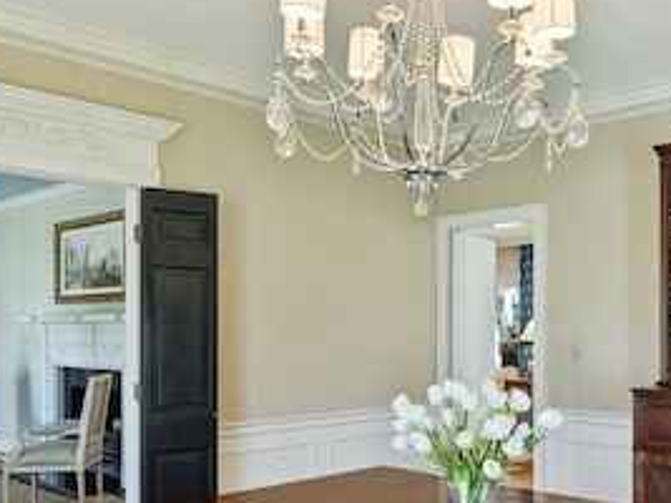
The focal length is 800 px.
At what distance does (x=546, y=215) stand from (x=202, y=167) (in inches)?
77.4

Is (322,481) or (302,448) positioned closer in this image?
(322,481)

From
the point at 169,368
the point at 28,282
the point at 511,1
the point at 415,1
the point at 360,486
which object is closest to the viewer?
the point at 511,1

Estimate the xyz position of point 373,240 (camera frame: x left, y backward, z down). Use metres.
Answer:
(-0.26, -5.10, -0.06)

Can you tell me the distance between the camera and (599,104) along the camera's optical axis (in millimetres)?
4410

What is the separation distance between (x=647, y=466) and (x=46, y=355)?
19.9ft

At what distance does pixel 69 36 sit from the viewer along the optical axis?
3.90 meters

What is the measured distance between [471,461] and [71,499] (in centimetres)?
519

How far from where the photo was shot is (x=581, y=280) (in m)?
4.48

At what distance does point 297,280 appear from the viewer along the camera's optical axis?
4.73m

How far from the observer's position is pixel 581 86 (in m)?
4.26

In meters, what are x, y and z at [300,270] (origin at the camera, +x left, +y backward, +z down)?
(0.18, -4.74, 0.13)

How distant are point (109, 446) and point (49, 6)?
4.18 metres

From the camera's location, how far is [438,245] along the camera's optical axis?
542 cm

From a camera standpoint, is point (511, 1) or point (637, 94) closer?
point (511, 1)

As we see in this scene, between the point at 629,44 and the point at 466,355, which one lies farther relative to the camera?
the point at 466,355

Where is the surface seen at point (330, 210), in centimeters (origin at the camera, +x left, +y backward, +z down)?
(0, -492, -23)

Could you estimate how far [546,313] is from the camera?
15.1 feet

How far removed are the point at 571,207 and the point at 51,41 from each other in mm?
2765

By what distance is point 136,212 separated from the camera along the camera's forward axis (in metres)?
4.08

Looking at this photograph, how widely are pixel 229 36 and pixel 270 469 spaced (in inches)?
89.4

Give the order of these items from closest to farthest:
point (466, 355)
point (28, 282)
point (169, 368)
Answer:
point (169, 368) < point (466, 355) < point (28, 282)

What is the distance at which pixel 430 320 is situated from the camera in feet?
17.6
